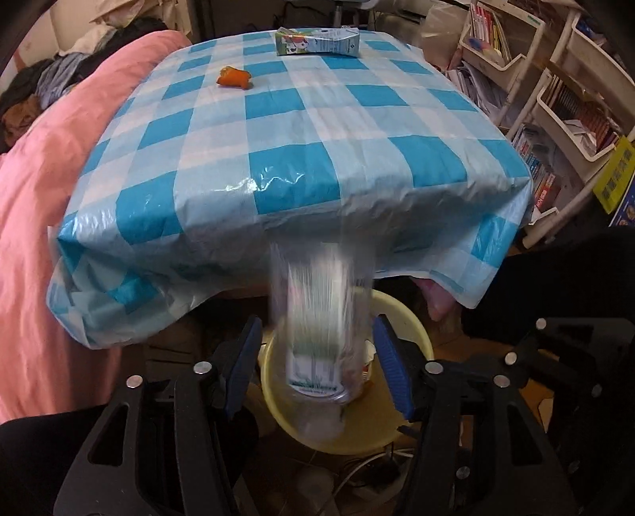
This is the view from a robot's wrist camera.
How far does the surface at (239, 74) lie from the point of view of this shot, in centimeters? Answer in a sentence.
The camera is separated from the surface at (239, 74) by 20.9 cm.
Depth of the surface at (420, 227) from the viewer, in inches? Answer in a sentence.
The distance from the camera to the surface at (420, 227) is 8.3 in.
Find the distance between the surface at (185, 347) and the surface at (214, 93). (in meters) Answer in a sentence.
The surface at (214, 93) lies at a distance from the surface at (185, 347) of about 0.409 m.
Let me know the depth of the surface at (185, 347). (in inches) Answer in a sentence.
In this image, the depth of the surface at (185, 347) is roughly 15.1 in.
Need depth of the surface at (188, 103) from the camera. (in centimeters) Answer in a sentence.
Along the camera's viewing axis, the surface at (188, 103) is 20.6 cm out.
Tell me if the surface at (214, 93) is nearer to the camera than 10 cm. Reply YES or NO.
NO.
